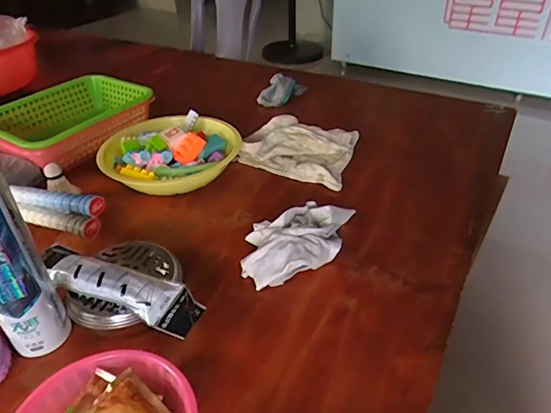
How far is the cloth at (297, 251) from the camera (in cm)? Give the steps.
Opposite edges: (240, 261), (355, 213)
Actual size ~ 18.2 cm
Size in the image = sqrt((355 - 240)**2 + (261 - 213)**2) = 125 px
Focal length ~ 430 px
Distance from the camera = focal length * actual size / size in the image = 430 * 18.2 / 125 = 62.6 cm
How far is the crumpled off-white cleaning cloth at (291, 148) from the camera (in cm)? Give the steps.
Opposite edges: (246, 137), (347, 164)
Actual size ~ 20.7 cm
Size in the image = sqrt((347 - 246)**2 + (164 - 137)**2) = 105 px
Distance from the camera = focal length * actual size / size in the image = 430 * 20.7 / 105 = 84.8 cm
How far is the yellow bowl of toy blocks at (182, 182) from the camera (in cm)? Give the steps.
Opposite edges: (96, 164), (241, 145)
Actual size ~ 27.2 cm
Size in the image = sqrt((241 - 96)**2 + (164 - 145)**2) = 146 px
Distance from the camera = focal length * actual size / size in the image = 430 * 27.2 / 146 = 80.1 cm
